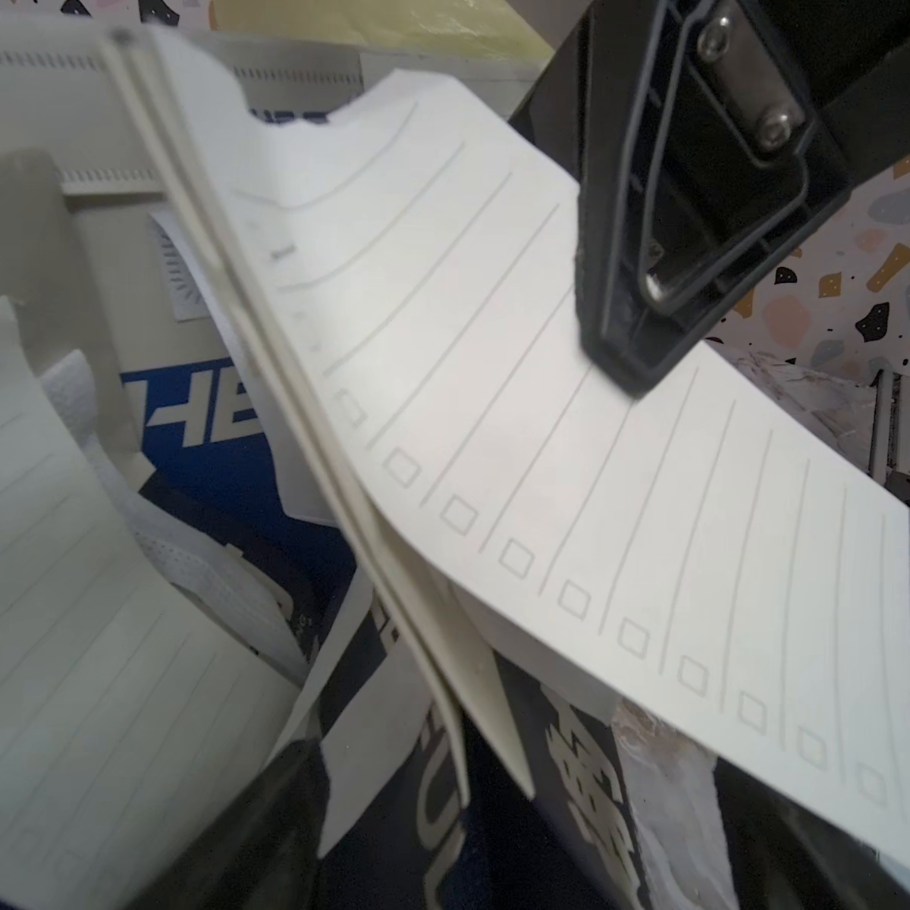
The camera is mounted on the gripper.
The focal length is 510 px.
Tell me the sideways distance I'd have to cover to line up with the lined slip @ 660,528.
Right by 2.3 cm
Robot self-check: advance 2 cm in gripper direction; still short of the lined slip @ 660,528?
No
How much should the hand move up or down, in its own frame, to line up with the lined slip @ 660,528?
Up by 4.2 cm
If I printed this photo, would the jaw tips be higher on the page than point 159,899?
Yes
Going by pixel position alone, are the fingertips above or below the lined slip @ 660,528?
Below
